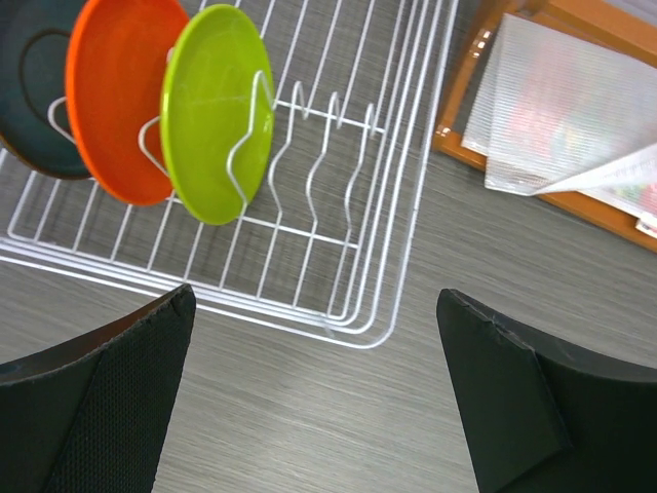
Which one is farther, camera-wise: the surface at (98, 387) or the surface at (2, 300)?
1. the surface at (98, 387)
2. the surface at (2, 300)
2
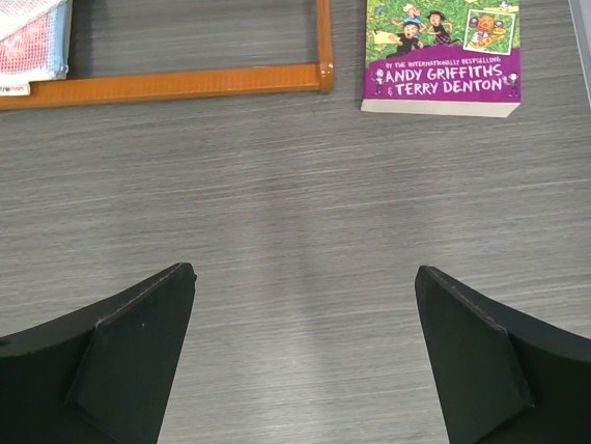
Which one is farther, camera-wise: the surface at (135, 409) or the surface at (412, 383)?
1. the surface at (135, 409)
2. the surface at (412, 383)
2
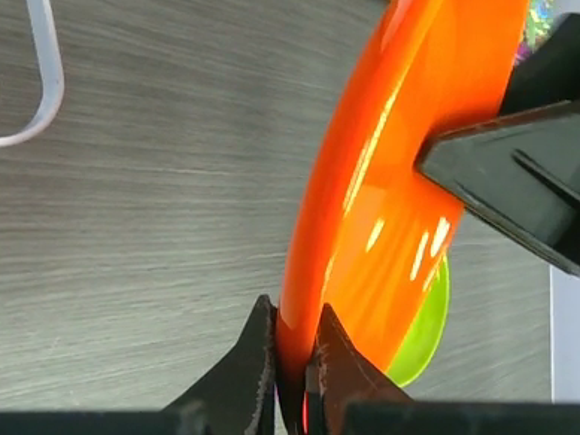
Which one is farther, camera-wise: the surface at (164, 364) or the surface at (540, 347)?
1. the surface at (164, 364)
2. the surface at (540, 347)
2
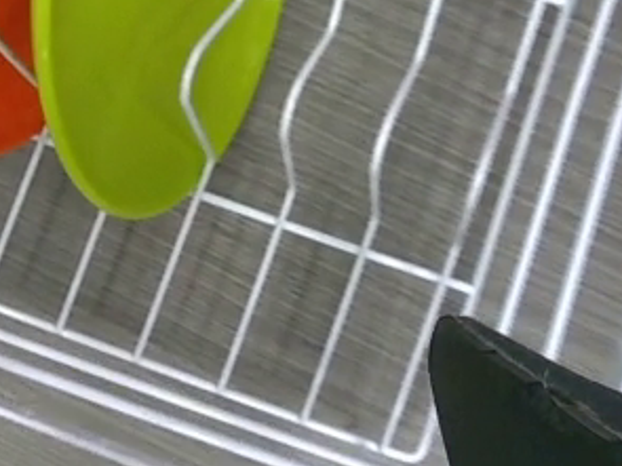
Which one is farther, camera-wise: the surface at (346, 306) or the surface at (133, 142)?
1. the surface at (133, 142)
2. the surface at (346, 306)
2
